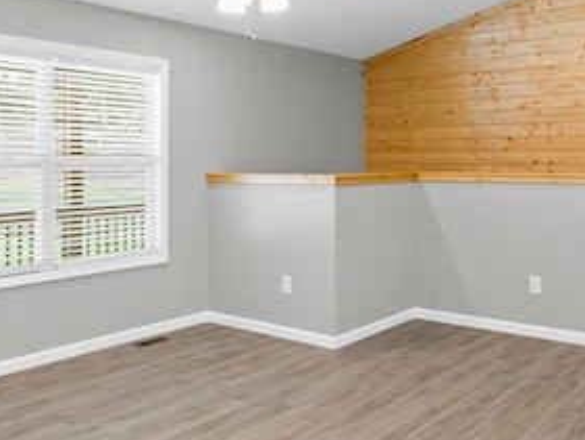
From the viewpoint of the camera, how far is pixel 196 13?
502 cm

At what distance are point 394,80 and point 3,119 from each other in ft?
12.6

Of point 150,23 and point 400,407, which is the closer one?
point 400,407

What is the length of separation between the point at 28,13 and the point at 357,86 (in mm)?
3539

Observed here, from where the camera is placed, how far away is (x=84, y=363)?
456 centimetres

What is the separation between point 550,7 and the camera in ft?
18.6

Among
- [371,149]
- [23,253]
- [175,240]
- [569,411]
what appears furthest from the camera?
[371,149]

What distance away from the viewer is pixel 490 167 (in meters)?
6.19

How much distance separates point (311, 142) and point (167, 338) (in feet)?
7.62

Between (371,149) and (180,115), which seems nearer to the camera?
(180,115)

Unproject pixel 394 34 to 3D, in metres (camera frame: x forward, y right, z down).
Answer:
(6.26, 0.97, -1.76)

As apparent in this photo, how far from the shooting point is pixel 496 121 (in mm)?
6128

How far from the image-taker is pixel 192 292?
5.49m

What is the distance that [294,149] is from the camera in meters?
6.24

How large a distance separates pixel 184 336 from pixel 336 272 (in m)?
1.25

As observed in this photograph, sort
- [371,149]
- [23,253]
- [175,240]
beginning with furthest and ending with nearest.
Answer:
[371,149] → [175,240] → [23,253]

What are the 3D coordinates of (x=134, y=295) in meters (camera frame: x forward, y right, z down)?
(5.07, -1.14, 0.52)

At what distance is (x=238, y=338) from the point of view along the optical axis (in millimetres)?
5078

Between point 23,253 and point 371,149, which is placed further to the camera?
point 371,149

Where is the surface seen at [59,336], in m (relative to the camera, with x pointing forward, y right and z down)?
(4.65, -1.52, 0.75)

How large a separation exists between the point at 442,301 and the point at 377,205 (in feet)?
3.30

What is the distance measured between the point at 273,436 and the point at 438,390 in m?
1.08

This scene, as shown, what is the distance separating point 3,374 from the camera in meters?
4.34
